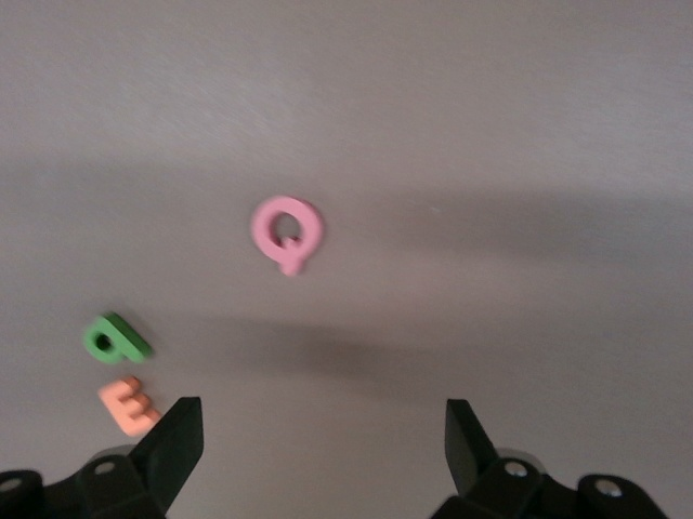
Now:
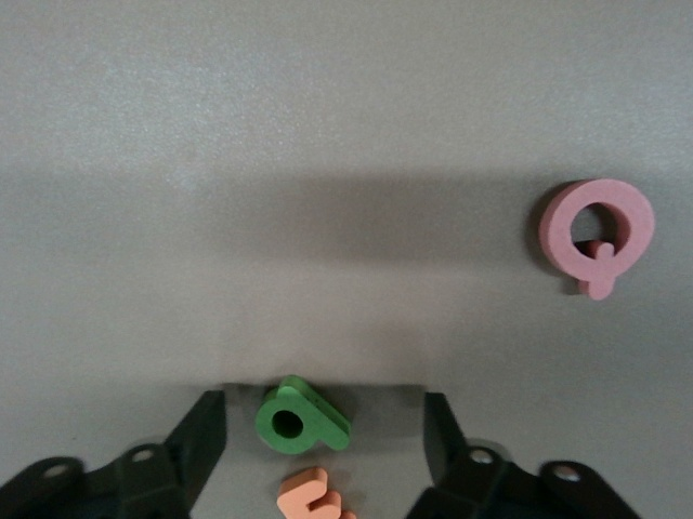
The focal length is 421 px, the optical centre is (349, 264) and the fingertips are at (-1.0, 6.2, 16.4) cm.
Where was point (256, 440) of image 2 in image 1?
[83, 350]
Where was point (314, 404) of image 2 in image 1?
[117, 329]
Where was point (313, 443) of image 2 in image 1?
[121, 357]
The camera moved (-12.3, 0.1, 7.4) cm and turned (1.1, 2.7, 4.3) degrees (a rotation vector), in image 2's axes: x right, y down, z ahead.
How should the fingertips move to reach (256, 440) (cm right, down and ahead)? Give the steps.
Same point in image 1: (83, 350)
Lens distortion: small
Without the rotation = (83, 350) rotated by (-1.1, -2.7, -4.3) degrees = (61, 383)
Shift in x = 61 - 256 = -195 px
Pixels from centre = 61 - 349 = -288 px
Depth = (focal length * move right - pixels from centre * move ahead) / shift = (421 * (-12.3) - (-288) * 7.4) / (-195) = (-5178.3 - (-2131.2)) / (-195) = -3047.1 / (-195) = 15.6 cm
Right of the camera = (x - centre x) * depth / focal length = (256 - 349) * 15.6 / 421 = -3.4 cm
Down from the camera = (y - centre y) * depth / focal length = (440 - 264) * 15.6 / 421 = 6.5 cm
From the fingertips = (right, down, depth) - fingertips = (-3.4, 6.5, 15.6) - (-1.0, 6.2, 16.4) = (-2.4, 0.3, -0.8) cm
Between the fingers? maybe
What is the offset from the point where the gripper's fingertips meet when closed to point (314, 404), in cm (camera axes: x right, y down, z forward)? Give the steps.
Same point in image 1: (117, 329)
Lens distortion: small
Without the rotation = (117, 329) rotated by (-1.1, -2.7, -4.3) degrees = (96, 358)
Shift in x = 96 - 314 = -218 px
Pixels from centre = 96 - 349 = -253 px
Depth = (focal length * move right - pixels from centre * move ahead) / shift = (421 * (-12.3) - (-253) * 7.4) / (-218) = (-5178.3 - (-1872.2)) / (-218) = -3306.1 / (-218) = 15.2 cm
Right of the camera = (x - centre x) * depth / focal length = (314 - 349) * 15.2 / 421 = -1.3 cm
Down from the camera = (y - centre y) * depth / focal length = (404 - 264) * 15.2 / 421 = 5.1 cm
From the fingertips = (right, down, depth) - fingertips = (-1.3, 5.1, 15.2) - (-1.0, 6.2, 16.4) = (-0.3, -1.1, -1.2) cm
Between the fingers? maybe
